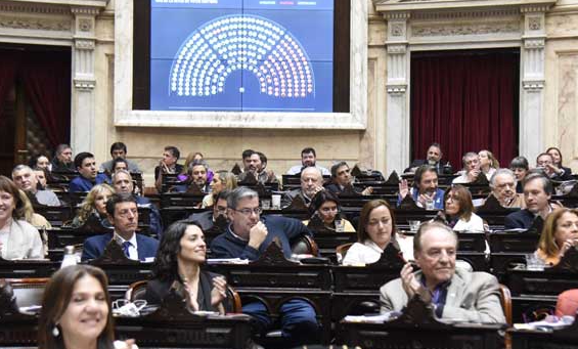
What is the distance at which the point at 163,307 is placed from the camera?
4.23m

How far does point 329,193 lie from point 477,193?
268 centimetres

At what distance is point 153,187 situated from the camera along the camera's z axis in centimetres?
1276

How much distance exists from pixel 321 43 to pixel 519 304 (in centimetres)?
892

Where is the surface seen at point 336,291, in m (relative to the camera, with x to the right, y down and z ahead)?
(0.26, 0.65, 5.57)

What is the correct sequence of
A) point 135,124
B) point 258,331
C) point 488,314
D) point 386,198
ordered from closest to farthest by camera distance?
1. point 488,314
2. point 258,331
3. point 386,198
4. point 135,124

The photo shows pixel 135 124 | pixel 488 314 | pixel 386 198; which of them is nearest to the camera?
pixel 488 314

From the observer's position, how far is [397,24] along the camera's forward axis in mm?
13765

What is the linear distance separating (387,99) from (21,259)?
28.6ft

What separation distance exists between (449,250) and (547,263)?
3.99 feet

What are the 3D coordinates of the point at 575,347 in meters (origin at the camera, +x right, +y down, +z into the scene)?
(1.05, 0.63, 3.68)

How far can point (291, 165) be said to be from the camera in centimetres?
1383

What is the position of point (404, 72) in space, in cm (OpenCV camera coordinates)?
(158, -140, 1382)

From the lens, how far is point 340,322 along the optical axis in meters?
4.31

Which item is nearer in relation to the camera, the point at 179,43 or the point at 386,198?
the point at 386,198

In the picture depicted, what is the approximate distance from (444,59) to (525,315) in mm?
9553

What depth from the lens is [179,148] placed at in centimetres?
1369

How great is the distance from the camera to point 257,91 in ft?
45.0

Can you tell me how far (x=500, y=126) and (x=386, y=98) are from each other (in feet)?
5.77

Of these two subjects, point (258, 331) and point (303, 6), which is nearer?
point (258, 331)

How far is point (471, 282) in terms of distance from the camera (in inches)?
176

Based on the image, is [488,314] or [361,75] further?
[361,75]

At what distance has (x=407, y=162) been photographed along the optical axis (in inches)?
545
